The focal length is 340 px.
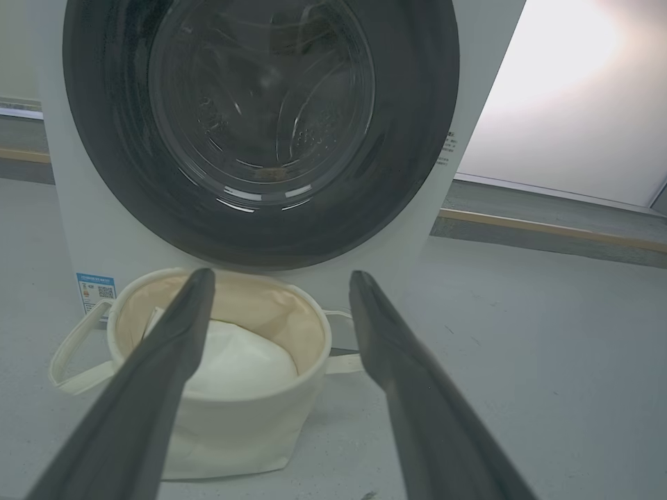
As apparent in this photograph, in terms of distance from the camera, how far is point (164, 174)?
17.98 inches

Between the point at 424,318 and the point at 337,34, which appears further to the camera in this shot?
the point at 424,318

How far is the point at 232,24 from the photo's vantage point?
0.406 m

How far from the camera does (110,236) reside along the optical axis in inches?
20.67

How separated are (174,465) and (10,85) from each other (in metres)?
1.417

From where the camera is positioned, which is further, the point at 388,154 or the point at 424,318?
the point at 424,318

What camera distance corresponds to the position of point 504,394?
0.768 m

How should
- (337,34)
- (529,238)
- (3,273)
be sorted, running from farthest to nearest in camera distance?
(529,238)
(3,273)
(337,34)

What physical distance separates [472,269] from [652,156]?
3.785ft

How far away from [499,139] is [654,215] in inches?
35.92

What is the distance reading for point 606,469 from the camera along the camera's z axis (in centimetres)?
67.5

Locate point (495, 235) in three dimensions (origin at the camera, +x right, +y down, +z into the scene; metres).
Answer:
(0.619, -0.055, 1.407)

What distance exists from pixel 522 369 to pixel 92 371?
0.867 m

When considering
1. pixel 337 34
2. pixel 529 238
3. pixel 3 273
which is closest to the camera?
pixel 337 34

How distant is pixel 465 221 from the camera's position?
1.334 meters

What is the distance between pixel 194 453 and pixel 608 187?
1.981m

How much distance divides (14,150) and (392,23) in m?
1.301

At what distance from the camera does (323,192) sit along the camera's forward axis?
20.16 inches

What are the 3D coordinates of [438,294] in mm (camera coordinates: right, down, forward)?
(293, 128, 1019)

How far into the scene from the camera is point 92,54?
346 millimetres

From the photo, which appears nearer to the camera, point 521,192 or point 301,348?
point 301,348

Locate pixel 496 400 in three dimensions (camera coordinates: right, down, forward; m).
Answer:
(0.332, 0.310, 0.749)

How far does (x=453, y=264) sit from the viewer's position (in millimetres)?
1179
